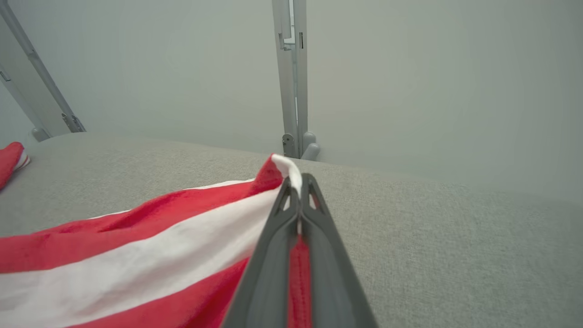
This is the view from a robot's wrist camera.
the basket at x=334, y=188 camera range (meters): No basket in this image
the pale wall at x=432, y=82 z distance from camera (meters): 0.50
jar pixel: Not in view
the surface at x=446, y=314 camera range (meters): 0.17
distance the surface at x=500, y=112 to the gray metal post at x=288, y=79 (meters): 0.50
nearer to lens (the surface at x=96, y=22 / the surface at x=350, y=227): surface at x=350, y=227
